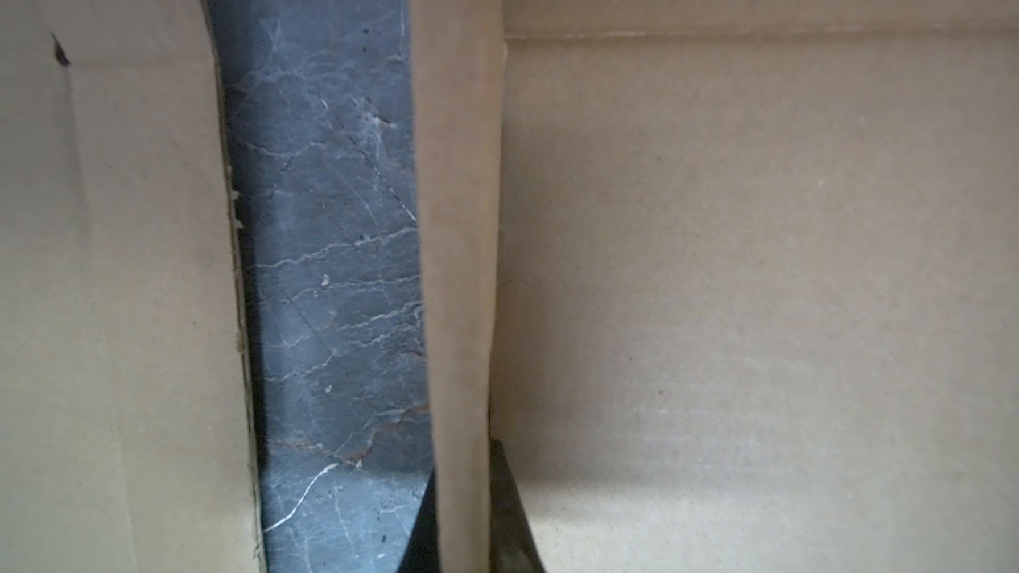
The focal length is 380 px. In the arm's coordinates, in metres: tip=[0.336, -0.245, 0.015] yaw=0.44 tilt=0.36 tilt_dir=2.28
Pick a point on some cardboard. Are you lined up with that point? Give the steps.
Cardboard: at (91, 495)
Spot straight below the gripper: (470, 458)
Gap right in the image ≈ -0.107 m
Gap up in the image ≈ -0.015 m
Image right, in the arm's axes = (cos(yaw), sin(yaw)) = (cos(0.44), sin(0.44)) = (0.905, 0.426)
Image up, in the arm's axes = (-sin(yaw), cos(yaw)) = (-0.426, 0.905)
Move = gap right * image right + gap up * image up = -0.107 * (0.905, 0.426) + (-0.015) * (-0.426, 0.905) = (-0.090, -0.059) m
Goal = tip + move = (0.336, -0.245) + (-0.090, -0.059) = (0.246, -0.304) m
Distance to move = sqrt((-0.090)^2 + (-0.059)^2) = 0.108 m
Lined up (within 0.02 m)? 0.108 >= 0.02, so no
